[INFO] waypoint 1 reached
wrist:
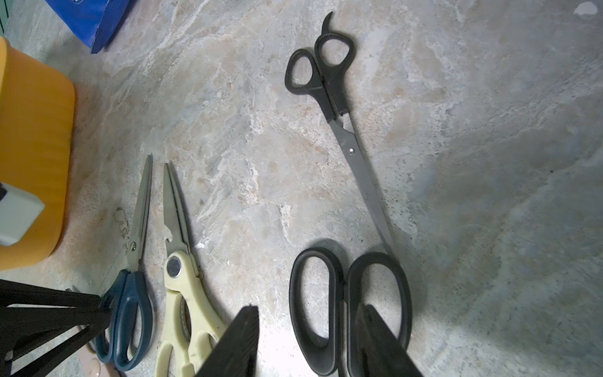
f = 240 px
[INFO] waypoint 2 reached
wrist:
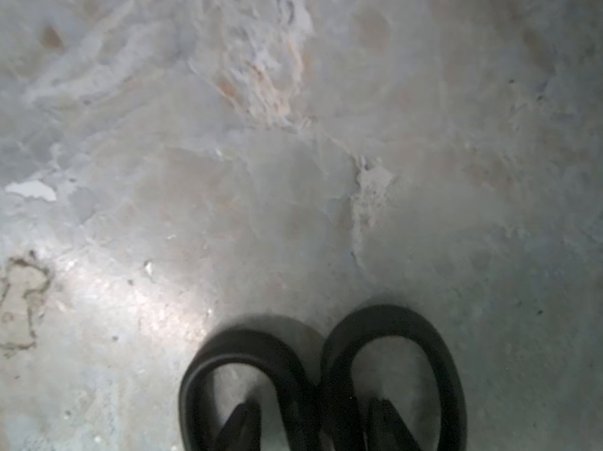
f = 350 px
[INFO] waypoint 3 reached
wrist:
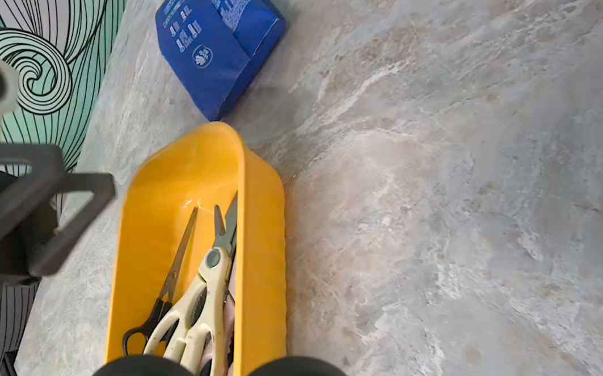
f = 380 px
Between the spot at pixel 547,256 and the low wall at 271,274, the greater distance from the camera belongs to the low wall at 271,274.
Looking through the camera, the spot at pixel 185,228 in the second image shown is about 8.8 centimeters away.
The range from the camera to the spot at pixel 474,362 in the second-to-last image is 9.7 centimeters.
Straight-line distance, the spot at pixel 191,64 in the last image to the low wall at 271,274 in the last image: 22.9 centimeters.
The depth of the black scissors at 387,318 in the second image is 8.8 centimeters.
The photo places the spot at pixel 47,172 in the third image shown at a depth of 17.6 centimeters.
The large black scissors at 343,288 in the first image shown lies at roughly 14.3 centimeters from the camera.
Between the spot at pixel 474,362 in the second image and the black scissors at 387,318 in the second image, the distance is 3.1 centimeters.
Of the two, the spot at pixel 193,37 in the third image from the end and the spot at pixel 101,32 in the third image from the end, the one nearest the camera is the spot at pixel 193,37 in the third image from the end.
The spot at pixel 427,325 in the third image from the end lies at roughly 13.0 centimeters from the camera.
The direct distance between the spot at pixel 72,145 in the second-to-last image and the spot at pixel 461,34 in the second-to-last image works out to 9.5 centimeters.
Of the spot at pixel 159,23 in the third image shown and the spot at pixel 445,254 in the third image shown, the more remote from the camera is the spot at pixel 159,23 in the third image shown.
